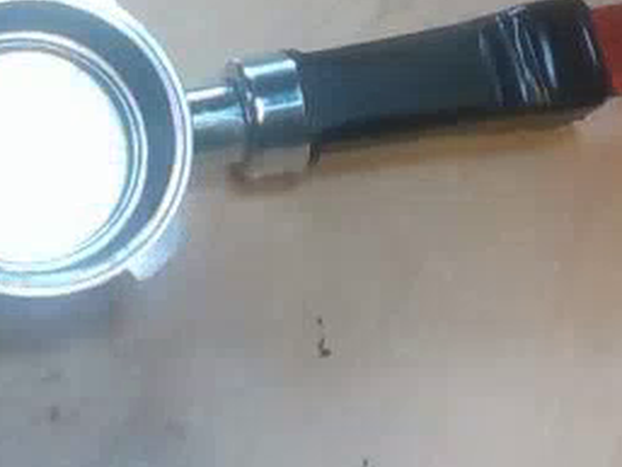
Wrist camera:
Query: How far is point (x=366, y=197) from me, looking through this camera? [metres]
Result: 0.326 m
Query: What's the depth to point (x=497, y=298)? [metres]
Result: 0.323 m
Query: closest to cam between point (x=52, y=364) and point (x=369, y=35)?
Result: point (x=52, y=364)
